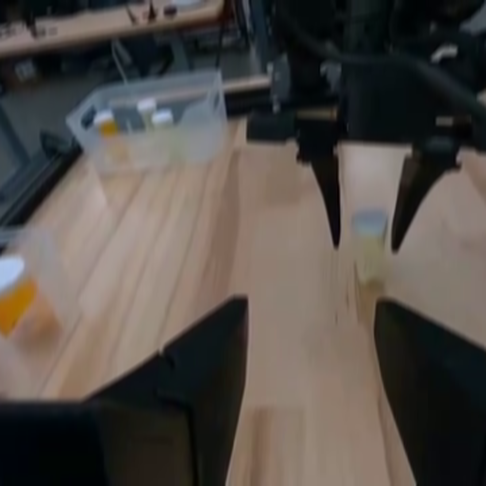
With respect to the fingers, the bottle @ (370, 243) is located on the right.
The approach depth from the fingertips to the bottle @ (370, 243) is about 228 mm.
